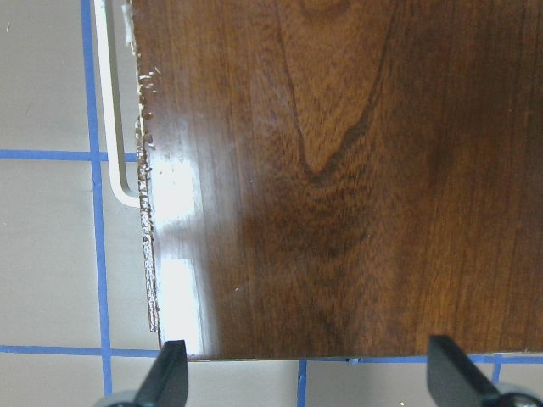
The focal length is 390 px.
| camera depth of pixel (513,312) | 0.244m |
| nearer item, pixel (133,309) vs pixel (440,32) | pixel (440,32) |
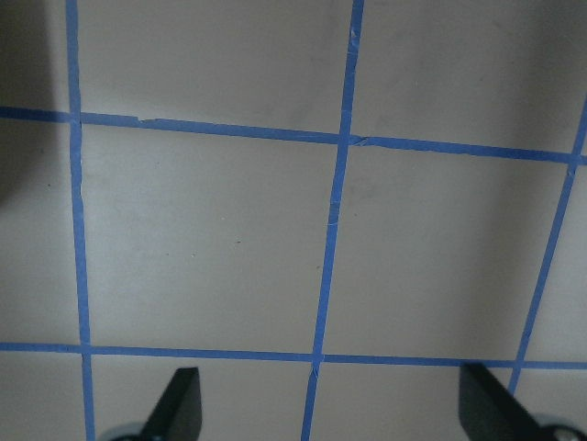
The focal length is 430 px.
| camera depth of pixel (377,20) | 0.389m |
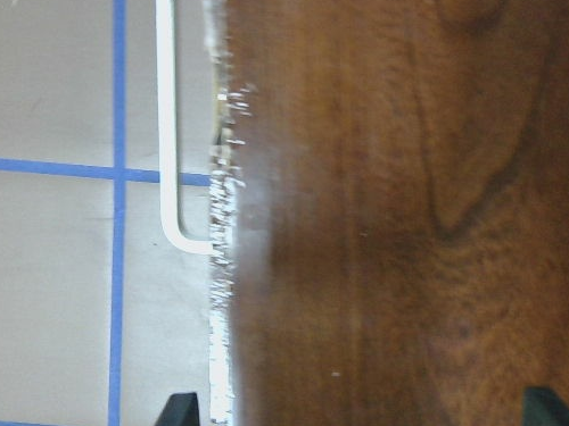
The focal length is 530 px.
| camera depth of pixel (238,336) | 0.244m |
